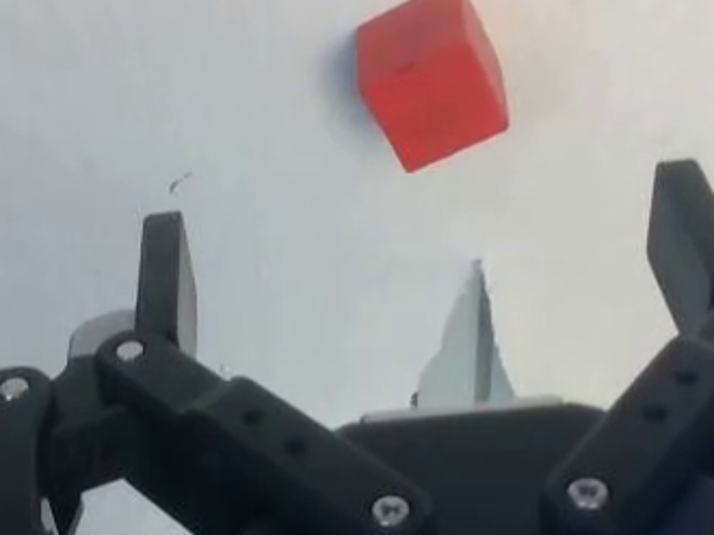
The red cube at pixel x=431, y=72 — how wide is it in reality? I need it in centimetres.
5.8 cm

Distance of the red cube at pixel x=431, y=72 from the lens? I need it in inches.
21.1 in

